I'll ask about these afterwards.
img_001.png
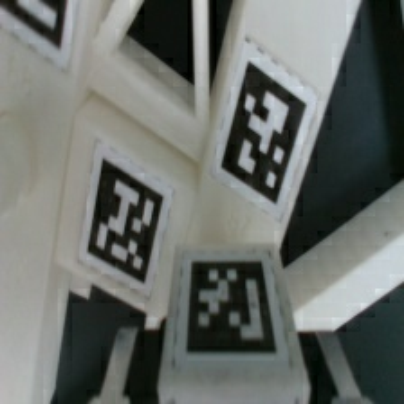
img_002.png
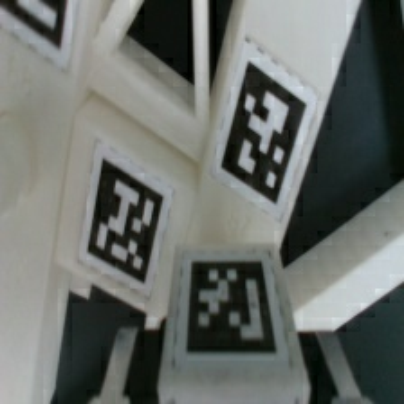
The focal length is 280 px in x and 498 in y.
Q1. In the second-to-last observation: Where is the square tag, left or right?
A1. left

